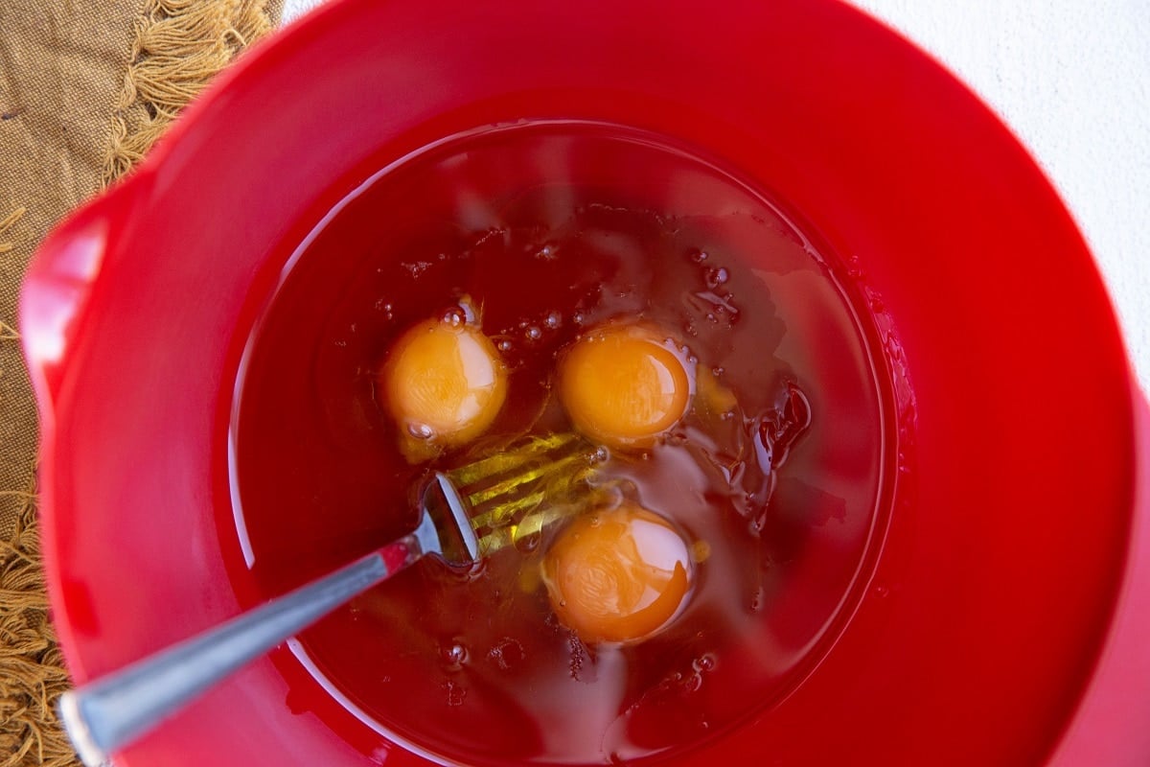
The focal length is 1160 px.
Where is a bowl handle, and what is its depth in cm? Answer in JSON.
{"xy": [70, 282], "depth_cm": 26.3}
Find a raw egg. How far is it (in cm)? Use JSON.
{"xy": [617, 574], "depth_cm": 33.0}
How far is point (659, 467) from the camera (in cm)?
34.8
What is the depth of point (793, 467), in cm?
35.6
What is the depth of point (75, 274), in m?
0.264
